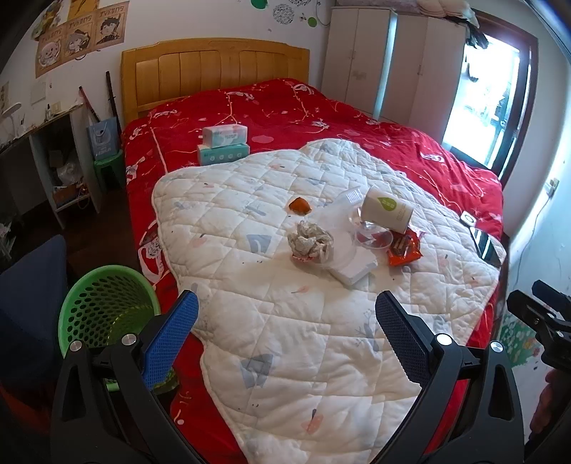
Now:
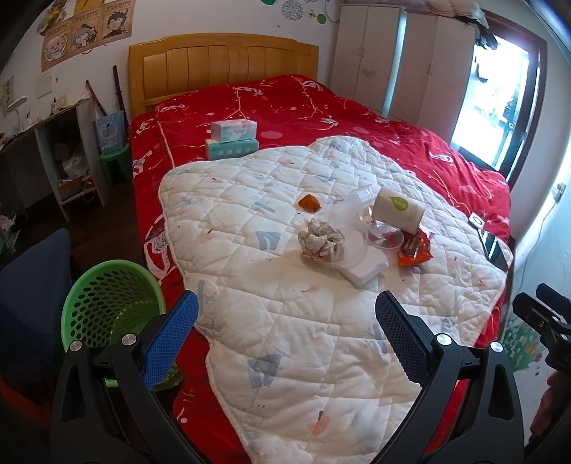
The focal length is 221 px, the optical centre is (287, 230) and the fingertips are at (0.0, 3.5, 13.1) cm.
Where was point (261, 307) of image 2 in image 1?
[253, 309]
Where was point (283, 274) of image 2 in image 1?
[274, 276]
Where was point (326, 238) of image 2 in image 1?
[315, 240]
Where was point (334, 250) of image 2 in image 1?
[324, 251]
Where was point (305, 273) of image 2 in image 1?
[296, 275]
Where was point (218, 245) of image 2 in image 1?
[211, 249]
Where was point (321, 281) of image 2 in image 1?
[312, 282]
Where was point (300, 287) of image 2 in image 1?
[291, 288]
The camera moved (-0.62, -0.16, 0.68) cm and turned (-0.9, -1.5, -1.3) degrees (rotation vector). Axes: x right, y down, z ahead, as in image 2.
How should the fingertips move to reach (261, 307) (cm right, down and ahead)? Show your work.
In image 1: (253, 309)
Lens distortion: small
Corrected for the turn = (253, 309) rotated by (0.9, 1.5, 1.3) degrees = (257, 304)
Disparity in x = 257 − 261 = -4 px, too small to triangulate
Depth by eye ≈ 25.6 cm
Right of the camera ≈ -3.2 cm
Down from the camera ≈ 9.4 cm
From the fingertips = (right, down, depth) − fingertips = (-3.2, 9.4, 25.6) − (0.0, 3.5, 13.1) = (-3.2, 5.9, 12.5) cm
Would closing now pinch that exact spot? no
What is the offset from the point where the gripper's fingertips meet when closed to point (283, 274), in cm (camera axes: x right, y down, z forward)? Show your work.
In image 1: (274, 276)
Lens distortion: small
Corrected for the turn = (274, 276) rotated by (0.9, 1.5, 1.3) degrees = (279, 272)
Disparity in x = 279 − 283 = -4 px, too small to triangulate
Depth by eye ≈ 29.8 cm
Right of the camera ≈ -0.4 cm
Down from the camera ≈ 6.0 cm
From the fingertips = (right, down, depth) − fingertips = (-0.4, 6.0, 29.8) − (0.0, 3.5, 13.1) = (-0.4, 2.5, 16.7) cm
Would closing now pinch that exact spot? no
